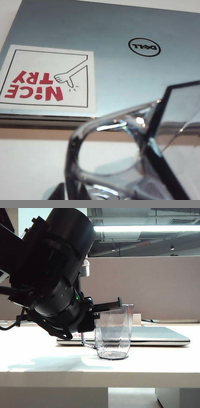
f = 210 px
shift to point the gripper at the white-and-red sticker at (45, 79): left by 4 centimeters / up by 0 centimeters
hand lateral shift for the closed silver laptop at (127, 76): right by 4 centimeters
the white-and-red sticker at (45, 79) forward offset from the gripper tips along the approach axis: 12 centimeters
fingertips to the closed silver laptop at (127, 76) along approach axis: 14 centimeters
